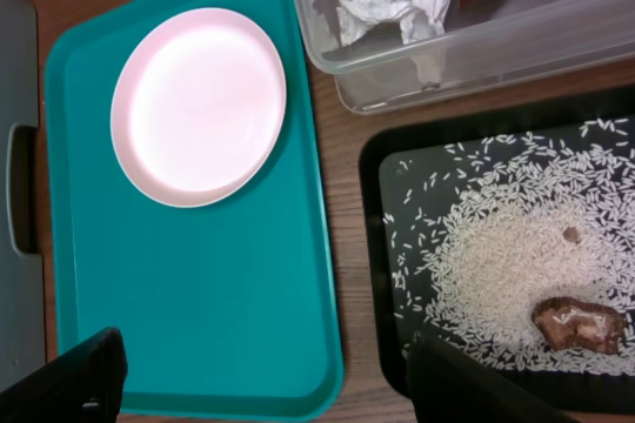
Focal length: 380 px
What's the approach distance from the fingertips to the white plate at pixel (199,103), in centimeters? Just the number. 30.4
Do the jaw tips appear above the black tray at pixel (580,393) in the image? yes
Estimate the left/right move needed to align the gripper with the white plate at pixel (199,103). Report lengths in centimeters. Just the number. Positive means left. 6.5
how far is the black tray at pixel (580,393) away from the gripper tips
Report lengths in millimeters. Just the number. 272
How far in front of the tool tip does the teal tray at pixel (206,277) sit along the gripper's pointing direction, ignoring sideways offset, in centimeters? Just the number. 22.7
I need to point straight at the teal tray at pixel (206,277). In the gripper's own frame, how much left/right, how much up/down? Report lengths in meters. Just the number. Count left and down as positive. (0.056, 0.136)
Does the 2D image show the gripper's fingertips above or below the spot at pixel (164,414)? above
